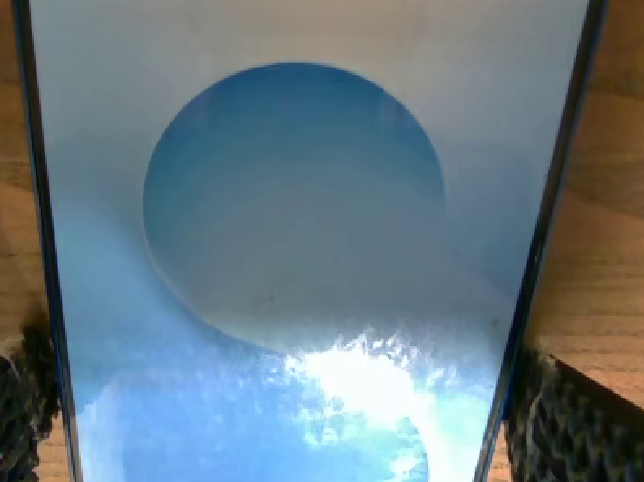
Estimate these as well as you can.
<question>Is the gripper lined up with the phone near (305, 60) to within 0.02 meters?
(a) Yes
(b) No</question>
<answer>b</answer>
